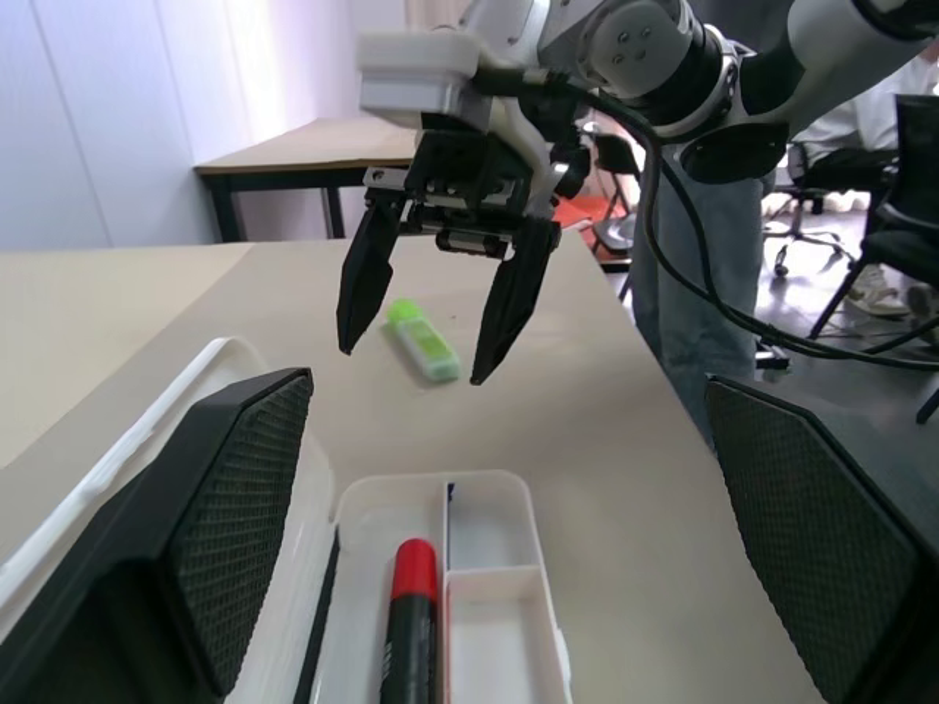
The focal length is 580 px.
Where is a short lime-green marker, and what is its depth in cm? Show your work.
Pixel: (421, 335)
Endpoints: (406, 355), (437, 330)
Size in pixels = √((437 − 406)² + (355 − 330)²) = 40 px
Real size ≈ 2.9 cm
Depth = focal length × real size ÷ size in pixels = 580 × 2.9 ÷ 40 = 42.0 cm
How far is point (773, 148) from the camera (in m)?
0.33
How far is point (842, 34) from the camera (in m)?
0.27
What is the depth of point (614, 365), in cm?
40.0
